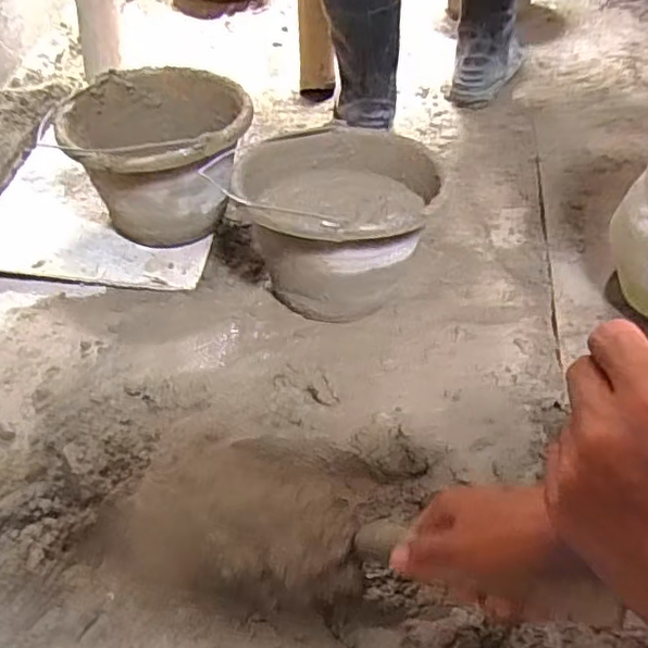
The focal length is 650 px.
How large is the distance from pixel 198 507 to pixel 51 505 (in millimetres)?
180

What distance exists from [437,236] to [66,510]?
1.973ft

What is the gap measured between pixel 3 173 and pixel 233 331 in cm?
48.3

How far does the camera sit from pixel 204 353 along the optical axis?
0.772m

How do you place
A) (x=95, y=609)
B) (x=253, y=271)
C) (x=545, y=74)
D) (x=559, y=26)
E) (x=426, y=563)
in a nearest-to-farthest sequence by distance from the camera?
1. (x=426, y=563)
2. (x=95, y=609)
3. (x=253, y=271)
4. (x=545, y=74)
5. (x=559, y=26)

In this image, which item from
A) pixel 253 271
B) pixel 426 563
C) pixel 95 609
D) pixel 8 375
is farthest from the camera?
pixel 253 271

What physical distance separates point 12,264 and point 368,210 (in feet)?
1.542

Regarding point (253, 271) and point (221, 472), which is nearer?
point (221, 472)

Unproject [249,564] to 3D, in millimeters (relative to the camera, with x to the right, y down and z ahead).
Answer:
(-57, 185, 484)

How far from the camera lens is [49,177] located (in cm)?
99.0

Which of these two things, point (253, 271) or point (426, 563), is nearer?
point (426, 563)

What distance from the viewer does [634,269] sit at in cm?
74.5

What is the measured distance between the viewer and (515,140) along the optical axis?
3.550ft

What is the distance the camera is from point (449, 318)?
32.44 inches

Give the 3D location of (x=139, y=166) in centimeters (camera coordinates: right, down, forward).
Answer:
(-21.3, -17.9, 75.2)

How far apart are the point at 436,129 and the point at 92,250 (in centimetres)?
59.3

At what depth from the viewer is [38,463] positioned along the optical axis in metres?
0.630

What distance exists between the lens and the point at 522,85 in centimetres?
118.7

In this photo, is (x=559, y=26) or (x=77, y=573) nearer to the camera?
(x=77, y=573)

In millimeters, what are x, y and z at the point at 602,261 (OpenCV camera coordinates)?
(345, -75, 861)

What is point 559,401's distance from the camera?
0.719 metres

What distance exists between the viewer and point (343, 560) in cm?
47.3

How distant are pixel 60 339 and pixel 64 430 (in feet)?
0.539
